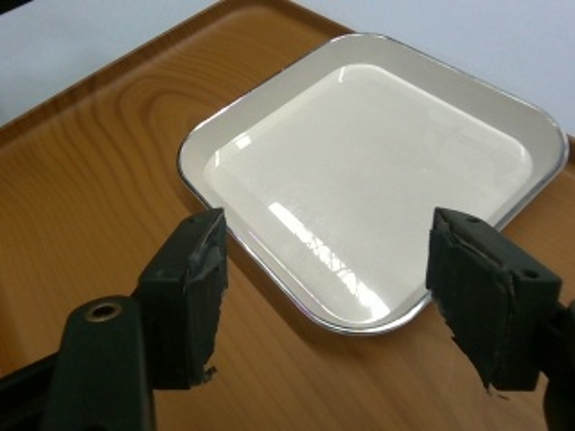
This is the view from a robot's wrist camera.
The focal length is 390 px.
the dish at (374, 169) z-depth: 8.0 inches
